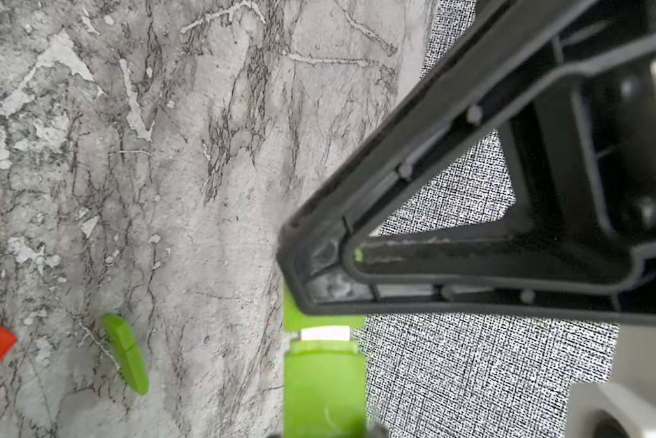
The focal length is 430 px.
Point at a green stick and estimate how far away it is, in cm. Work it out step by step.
Pixel: (323, 394)
Endpoints: (284, 430), (365, 431)
Size in the image = √((365 − 284)² + (431 − 430)²) = 81 px
Physical size ≈ 1.7 cm
Distance from the camera = focal length × physical size ÷ size in the image = 430 × 1.7 ÷ 81 = 9.0 cm
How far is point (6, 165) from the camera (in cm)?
22.0
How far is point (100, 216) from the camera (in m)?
0.27
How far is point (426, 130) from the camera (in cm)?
8.1
